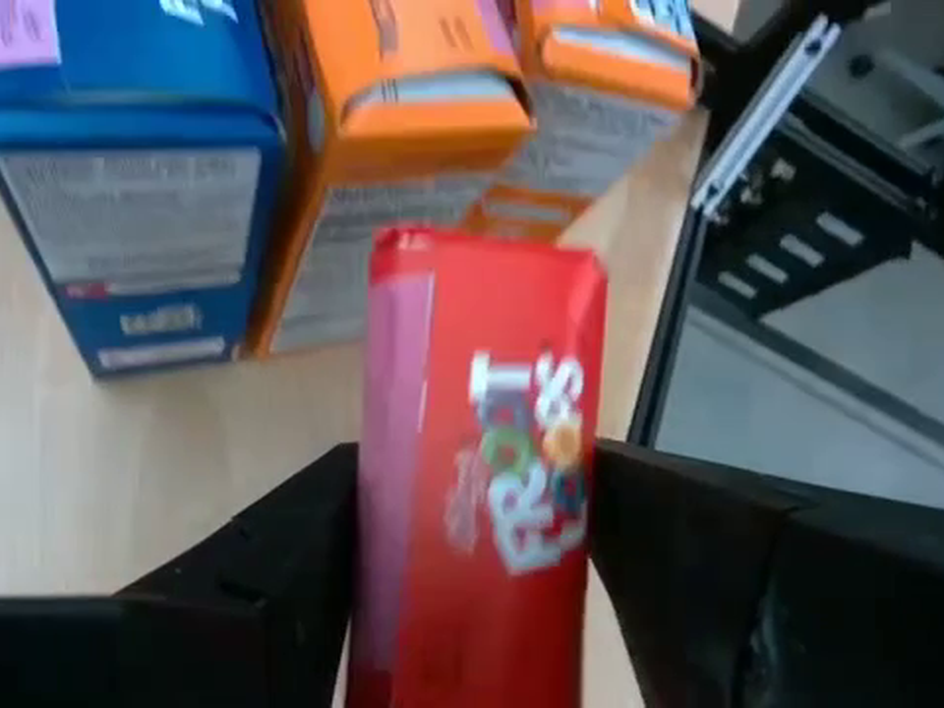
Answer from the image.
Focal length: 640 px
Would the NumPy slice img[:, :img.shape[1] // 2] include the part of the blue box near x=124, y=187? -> Yes.
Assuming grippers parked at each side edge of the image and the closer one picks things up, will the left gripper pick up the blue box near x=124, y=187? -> Yes.
